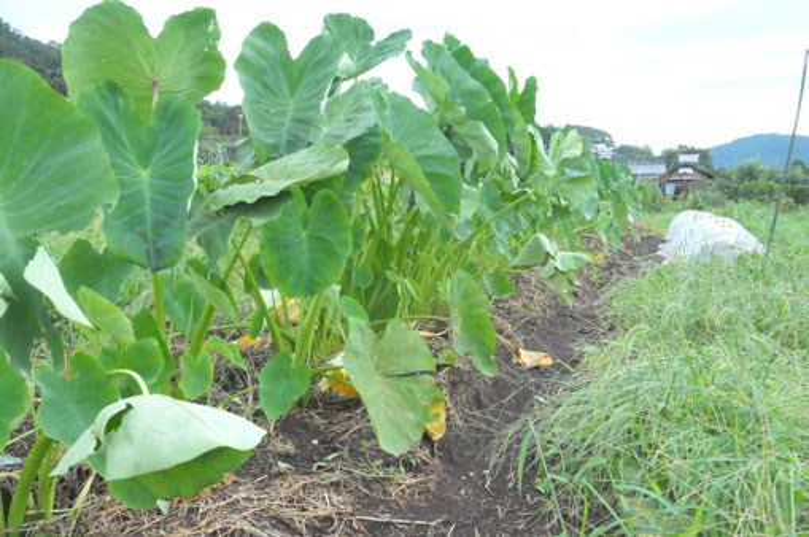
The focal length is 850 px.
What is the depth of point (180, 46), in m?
2.258
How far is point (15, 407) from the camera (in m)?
1.715
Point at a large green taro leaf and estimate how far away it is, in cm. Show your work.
Pixel: (161, 448)
Edges: (59, 461), (263, 436)
Span in the image = √((263 - 59)² + (461 - 436)²) = 206 px
Physical span ≈ 38.2 cm
Depth = focal length × physical span / span in the image = 850 × 38.2 / 206 = 157.6 cm
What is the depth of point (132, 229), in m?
2.039
